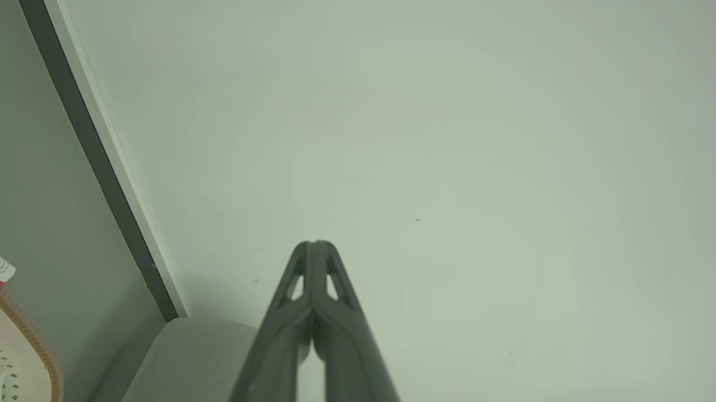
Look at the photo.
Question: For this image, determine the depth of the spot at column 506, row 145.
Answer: 64.8cm

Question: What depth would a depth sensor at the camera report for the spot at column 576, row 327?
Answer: 84.0cm

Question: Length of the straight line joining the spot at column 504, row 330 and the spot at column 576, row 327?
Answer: 15.6cm

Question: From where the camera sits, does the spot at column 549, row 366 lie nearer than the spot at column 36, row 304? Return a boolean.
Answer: false

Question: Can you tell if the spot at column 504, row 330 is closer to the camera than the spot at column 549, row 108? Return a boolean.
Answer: false

